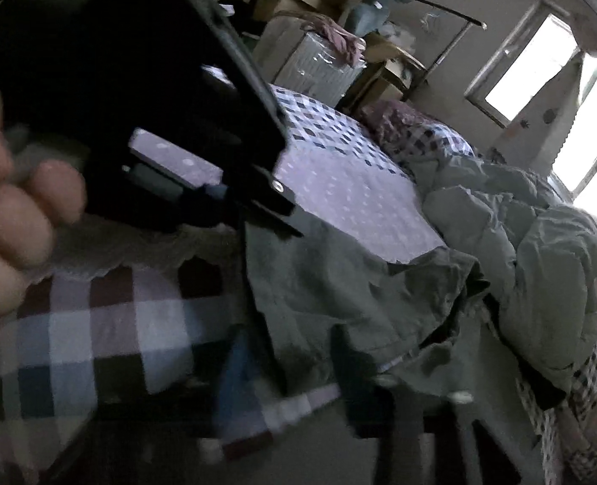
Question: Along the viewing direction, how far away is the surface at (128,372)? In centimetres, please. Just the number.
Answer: 8.3

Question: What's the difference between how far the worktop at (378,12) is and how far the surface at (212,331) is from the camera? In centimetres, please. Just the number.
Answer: no worktop in this image

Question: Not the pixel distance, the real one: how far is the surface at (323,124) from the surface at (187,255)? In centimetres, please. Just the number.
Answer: 49.5

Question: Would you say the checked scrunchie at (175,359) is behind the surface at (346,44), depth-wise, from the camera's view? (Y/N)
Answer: no checked scrunchie visible

